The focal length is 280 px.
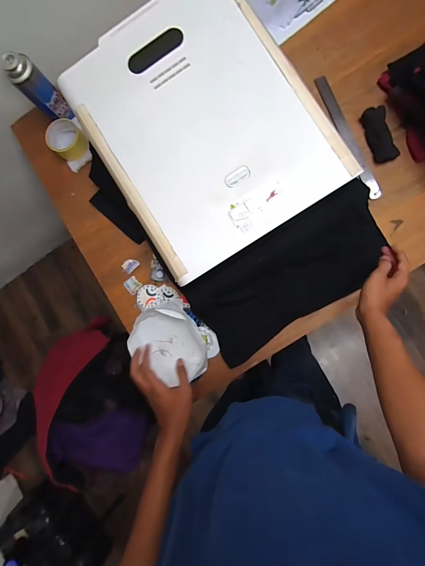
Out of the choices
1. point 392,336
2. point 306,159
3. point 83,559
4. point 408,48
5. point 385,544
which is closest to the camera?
point 385,544

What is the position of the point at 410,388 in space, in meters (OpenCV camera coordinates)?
(0.281, 0.149, 0.401)

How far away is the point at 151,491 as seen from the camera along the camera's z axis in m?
0.447

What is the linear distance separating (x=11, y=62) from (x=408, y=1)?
92.4cm

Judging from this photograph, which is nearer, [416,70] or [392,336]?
[392,336]

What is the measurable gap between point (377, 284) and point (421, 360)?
1.144 meters

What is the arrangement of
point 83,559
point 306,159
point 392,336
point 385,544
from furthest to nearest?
point 83,559
point 306,159
point 392,336
point 385,544

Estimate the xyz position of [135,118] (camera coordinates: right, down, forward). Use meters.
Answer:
(-0.151, -0.325, 0.558)

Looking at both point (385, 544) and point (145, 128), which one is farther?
point (145, 128)

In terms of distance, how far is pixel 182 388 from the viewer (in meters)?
0.537

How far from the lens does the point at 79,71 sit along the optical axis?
0.574m

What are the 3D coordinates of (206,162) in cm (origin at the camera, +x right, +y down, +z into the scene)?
(-1.1, -23.3, 54.5)

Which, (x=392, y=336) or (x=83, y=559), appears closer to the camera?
(x=392, y=336)

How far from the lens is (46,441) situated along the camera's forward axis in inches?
30.76

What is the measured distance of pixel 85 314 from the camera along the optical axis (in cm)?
157.8

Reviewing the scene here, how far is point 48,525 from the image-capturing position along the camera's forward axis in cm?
128.9

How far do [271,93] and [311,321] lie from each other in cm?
48.2

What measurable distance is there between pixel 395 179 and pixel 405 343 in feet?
3.381

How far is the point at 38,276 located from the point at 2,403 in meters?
0.735

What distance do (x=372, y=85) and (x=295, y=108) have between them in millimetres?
315

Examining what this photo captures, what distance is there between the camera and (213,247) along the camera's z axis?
1.779 feet

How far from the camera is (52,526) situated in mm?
1294

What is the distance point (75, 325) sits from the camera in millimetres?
1663
